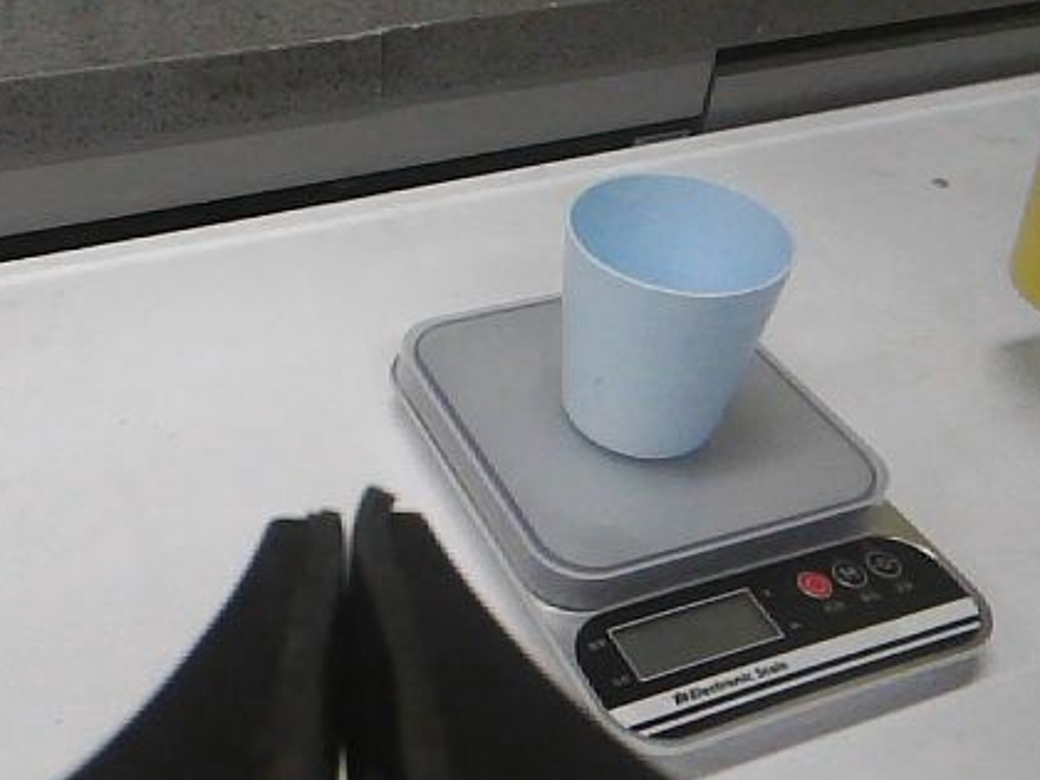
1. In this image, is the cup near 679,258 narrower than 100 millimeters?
Yes.
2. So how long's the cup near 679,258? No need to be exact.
Somewhere around 100 millimeters.
